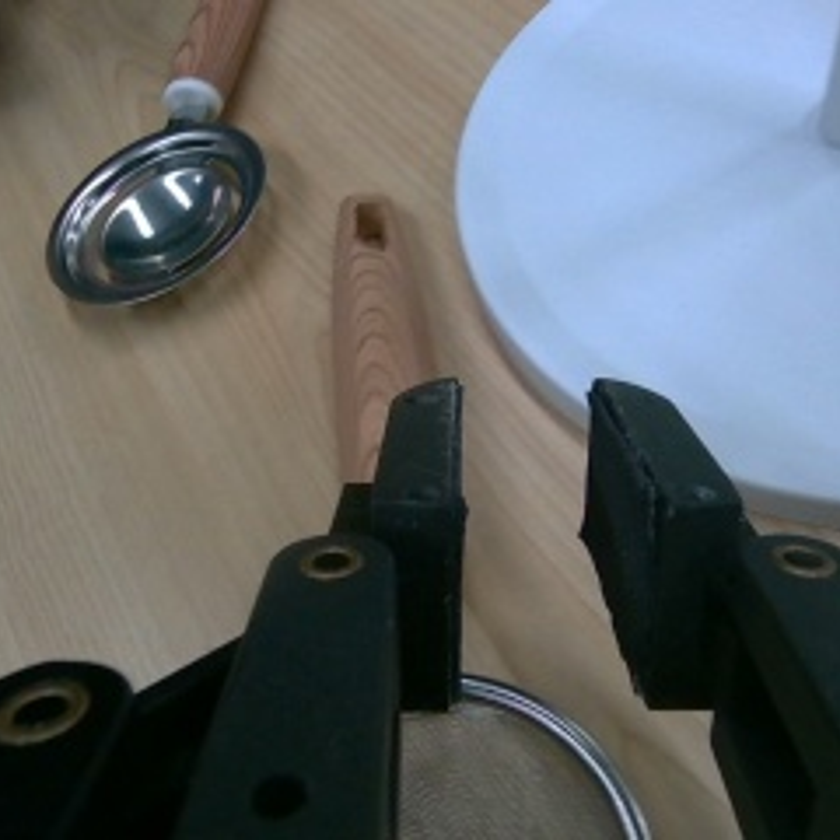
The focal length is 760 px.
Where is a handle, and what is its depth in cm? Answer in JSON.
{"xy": [383, 344], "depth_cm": 18.0}
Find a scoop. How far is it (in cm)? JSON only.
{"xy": [155, 215], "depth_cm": 23.4}
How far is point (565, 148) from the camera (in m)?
0.209
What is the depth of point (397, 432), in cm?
9.1
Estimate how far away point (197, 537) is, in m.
0.188
